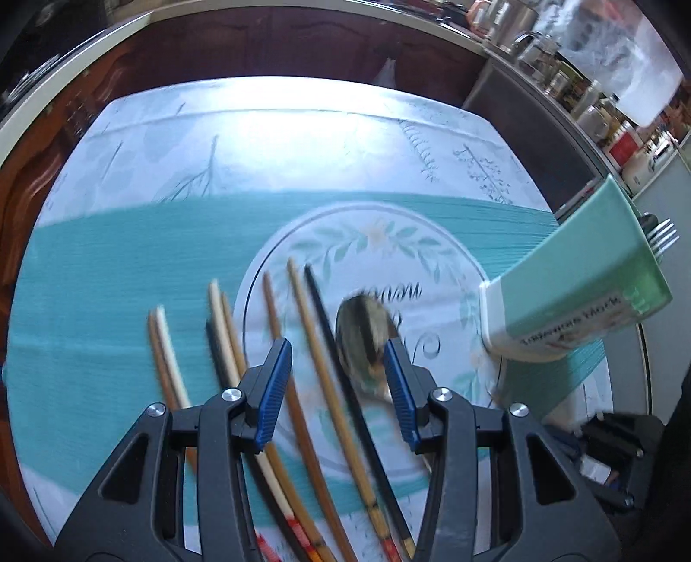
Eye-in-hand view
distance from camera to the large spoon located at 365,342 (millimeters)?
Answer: Somewhere near 133 mm.
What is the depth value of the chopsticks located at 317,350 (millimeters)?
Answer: Its depth is about 148 mm.
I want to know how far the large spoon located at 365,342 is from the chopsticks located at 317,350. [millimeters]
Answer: Close to 32 mm.
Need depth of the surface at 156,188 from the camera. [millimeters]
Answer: That's 176 mm.
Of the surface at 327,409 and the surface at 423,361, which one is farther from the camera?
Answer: The surface at 423,361 lies farther out.
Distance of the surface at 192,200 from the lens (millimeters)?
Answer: 178 mm from the camera.
